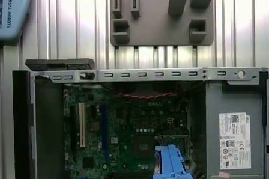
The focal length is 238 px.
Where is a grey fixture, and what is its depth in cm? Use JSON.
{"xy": [163, 3], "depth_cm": 47.8}
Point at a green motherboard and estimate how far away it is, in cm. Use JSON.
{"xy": [133, 135], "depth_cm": 46.8}
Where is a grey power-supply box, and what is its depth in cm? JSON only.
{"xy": [235, 142], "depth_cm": 32.7}
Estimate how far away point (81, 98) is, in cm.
46.7
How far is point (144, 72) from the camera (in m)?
0.31
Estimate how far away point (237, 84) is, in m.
0.31
